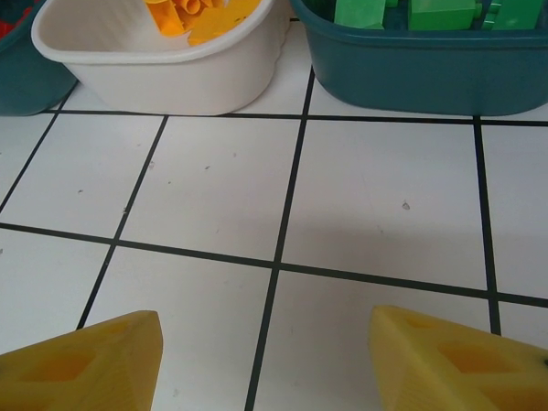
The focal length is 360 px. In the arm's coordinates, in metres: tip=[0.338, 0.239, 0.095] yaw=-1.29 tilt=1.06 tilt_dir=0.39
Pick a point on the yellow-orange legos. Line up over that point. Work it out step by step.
Yellow-orange legos: at (192, 3)
Where the gripper would land: (301, 371)
Error right in the image ≈ -0.060 m
Error up in the image ≈ 0.267 m
Image right, in the arm's axes = (cos(yaw), sin(yaw)) = (cos(-1.29), sin(-1.29)) = (0.277, -0.961)
Image up, in the arm's axes = (-sin(yaw), cos(yaw)) = (0.961, 0.277)
Move = error right * image right + error up * image up = -0.060 * (0.277, -0.961) + 0.267 * (0.961, 0.277) = (0.240, 0.132) m
Target = tip + move = (0.338, 0.239) + (0.240, 0.132) = (0.578, 0.371) m
Distance to move = sqrt(0.240^2 + 0.132^2) = 0.274 m
Lined up to begin with (within 0.02 m)? 0.274 >= 0.02, so no
